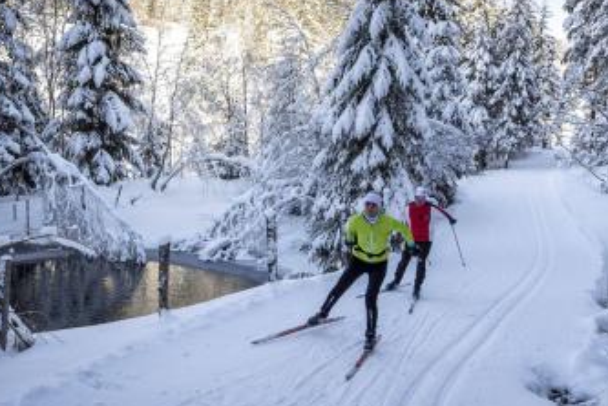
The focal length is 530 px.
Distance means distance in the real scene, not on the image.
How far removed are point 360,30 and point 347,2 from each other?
15.1 feet

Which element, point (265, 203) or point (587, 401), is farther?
point (265, 203)

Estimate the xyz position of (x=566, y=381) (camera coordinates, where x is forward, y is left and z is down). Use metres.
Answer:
(7.21, -3.30, 2.21)

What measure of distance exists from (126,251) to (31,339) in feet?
5.99

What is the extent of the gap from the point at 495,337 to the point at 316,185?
25.8 ft

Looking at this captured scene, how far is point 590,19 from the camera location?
59.1 feet

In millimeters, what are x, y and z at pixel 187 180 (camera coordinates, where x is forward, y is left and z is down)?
(29064, 6497, -1343)

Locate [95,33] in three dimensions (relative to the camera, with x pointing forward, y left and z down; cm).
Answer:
(2335, 961, -780)

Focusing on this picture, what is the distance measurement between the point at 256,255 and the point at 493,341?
13.6 metres

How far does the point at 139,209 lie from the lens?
2451 cm

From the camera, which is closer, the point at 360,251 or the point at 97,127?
the point at 360,251

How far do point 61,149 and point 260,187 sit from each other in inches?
497

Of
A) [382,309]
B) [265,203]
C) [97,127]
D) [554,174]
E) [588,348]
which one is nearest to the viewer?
[588,348]

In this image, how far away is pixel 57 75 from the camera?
2879cm

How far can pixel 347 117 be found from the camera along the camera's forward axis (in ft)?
44.6

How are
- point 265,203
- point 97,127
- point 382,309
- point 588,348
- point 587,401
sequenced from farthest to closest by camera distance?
point 97,127
point 265,203
point 382,309
point 588,348
point 587,401

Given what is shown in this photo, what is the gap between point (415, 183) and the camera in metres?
15.0

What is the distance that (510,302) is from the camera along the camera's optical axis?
10.6 m

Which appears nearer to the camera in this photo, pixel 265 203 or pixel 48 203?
pixel 48 203

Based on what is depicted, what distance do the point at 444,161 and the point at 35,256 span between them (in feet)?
52.5

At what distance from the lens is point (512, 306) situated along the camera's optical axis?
10400 millimetres

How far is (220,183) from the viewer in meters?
26.8

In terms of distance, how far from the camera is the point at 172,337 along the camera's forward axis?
784 centimetres
